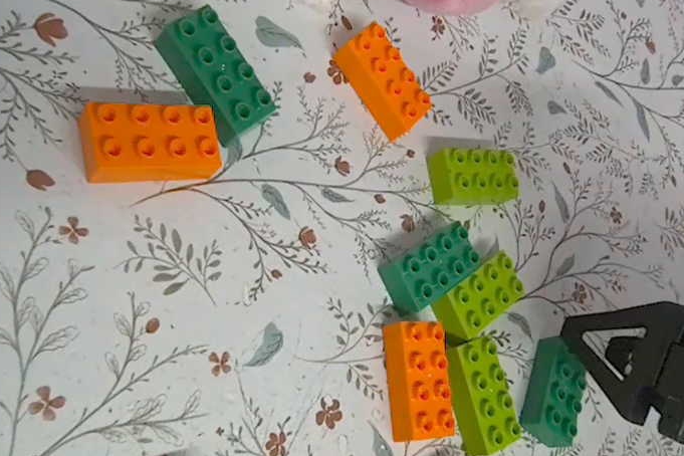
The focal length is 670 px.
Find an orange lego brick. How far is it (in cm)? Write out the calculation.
Pixel: (138, 141)
Opposite edges: (82, 142), (218, 142)
Size in pixels = 218 - 82 = 136 px
Real size ≈ 6.4 cm
Depth = focal length × real size / size in pixels = 670 × 6.4 / 136 = 31.5 cm
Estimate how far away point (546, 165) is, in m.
0.527
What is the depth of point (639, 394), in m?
0.408
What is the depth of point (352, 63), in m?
0.423
